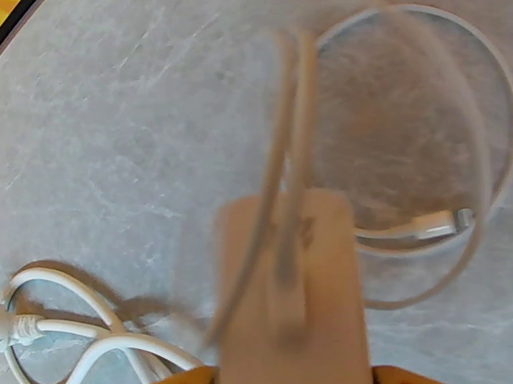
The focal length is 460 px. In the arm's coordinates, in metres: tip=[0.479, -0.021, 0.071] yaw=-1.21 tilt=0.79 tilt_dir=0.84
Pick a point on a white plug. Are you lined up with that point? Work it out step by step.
White plug: at (291, 290)
Going straight down, the gripper lands at: (294, 372)
Error right in the picture ≈ 0.003 m
Error up in the picture ≈ 0.019 m
Picture right, in the arm's axes = (cos(yaw), sin(yaw)) = (cos(-1.21), sin(-1.21)) = (0.353, -0.936)
Picture up, in the arm's axes = (-sin(yaw), cos(yaw)) = (0.936, 0.353)
Move = error right × picture right + error up × picture up = 0.003 × (0.353, -0.936) + 0.019 × (0.936, 0.353) = (0.019, 0.004) m
Target = tip + move = (0.479, -0.021) + (0.019, 0.004) = (0.498, -0.017) m
Distance to move = √(0.019² + 0.004²) = 0.019 m
Lined up (within 0.02 m)? 0.019 < 0.02, so yes
